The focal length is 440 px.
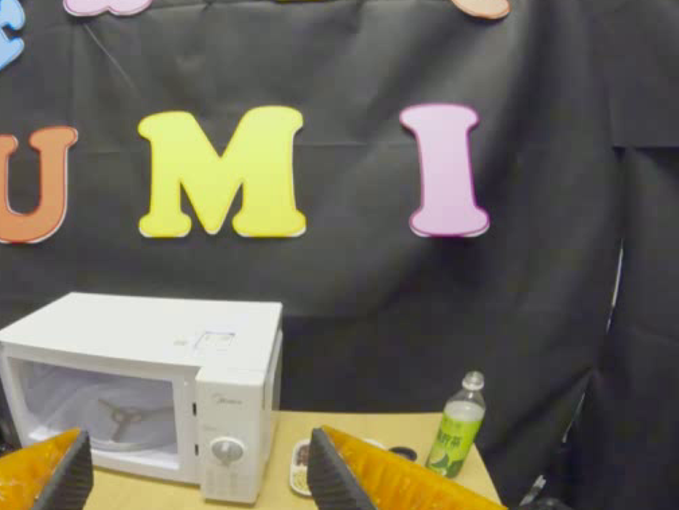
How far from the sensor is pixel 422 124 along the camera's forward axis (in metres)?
0.88

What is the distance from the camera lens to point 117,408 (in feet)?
2.09

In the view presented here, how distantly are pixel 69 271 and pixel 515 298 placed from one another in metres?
1.02

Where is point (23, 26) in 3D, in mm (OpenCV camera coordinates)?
(-714, -687, 714)

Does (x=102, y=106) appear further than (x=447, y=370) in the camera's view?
No

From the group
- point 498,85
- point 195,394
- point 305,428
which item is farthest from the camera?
point 498,85

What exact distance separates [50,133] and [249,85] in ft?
1.56

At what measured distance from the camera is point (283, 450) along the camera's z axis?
67.5cm

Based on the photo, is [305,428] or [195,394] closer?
[195,394]

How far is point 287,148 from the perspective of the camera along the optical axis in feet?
2.87

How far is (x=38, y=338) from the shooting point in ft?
1.63

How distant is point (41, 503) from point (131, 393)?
692mm

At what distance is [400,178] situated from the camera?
0.88 m

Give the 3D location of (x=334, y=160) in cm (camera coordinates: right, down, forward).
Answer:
(-0.3, -22.0, 88.4)

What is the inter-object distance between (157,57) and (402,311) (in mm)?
824

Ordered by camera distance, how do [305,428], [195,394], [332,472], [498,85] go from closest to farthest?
[332,472] < [195,394] < [305,428] < [498,85]

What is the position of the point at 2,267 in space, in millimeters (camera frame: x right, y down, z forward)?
(-807, 28, 807)

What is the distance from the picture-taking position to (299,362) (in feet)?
3.02

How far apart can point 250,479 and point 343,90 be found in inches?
32.79

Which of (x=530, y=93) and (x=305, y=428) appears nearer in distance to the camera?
(x=305, y=428)

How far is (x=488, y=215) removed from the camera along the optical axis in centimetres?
89.9

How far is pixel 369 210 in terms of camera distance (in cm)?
88.8

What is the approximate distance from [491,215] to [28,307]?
3.633 feet
